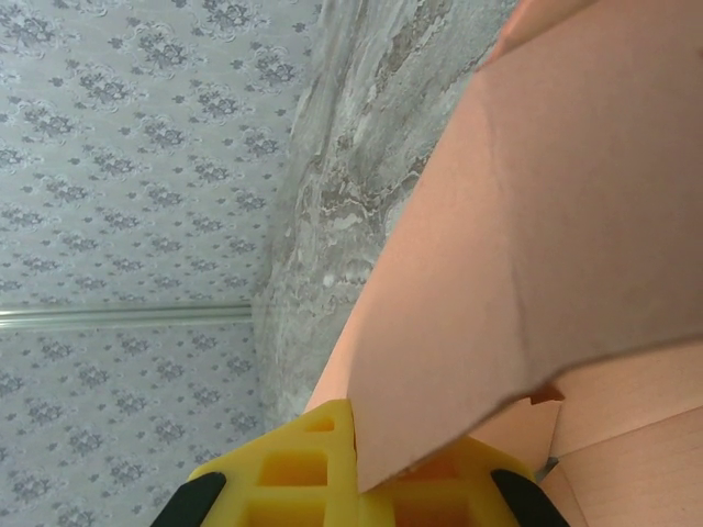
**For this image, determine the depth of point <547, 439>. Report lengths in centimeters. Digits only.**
15.9

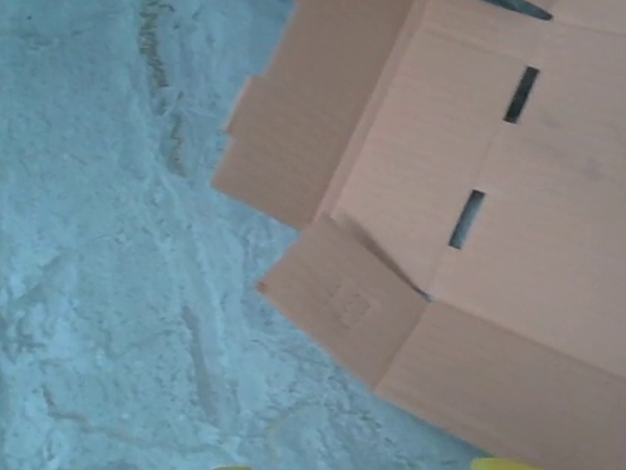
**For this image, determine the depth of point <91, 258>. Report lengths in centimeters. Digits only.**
23.9

